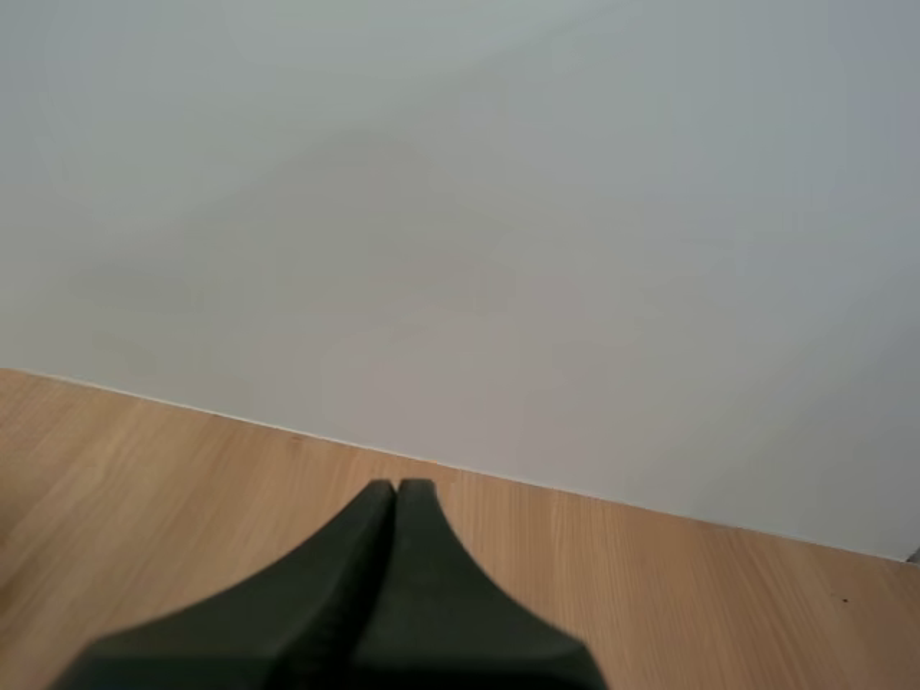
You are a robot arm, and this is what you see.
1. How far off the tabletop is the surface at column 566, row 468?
25mm.
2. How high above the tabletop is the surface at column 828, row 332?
192mm.
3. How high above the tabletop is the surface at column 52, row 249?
121mm.
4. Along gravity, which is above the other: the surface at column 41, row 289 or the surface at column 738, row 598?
The surface at column 41, row 289.
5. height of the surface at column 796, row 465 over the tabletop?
78mm.
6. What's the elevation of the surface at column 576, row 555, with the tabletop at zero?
0mm.
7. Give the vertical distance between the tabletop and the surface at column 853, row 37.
345mm.
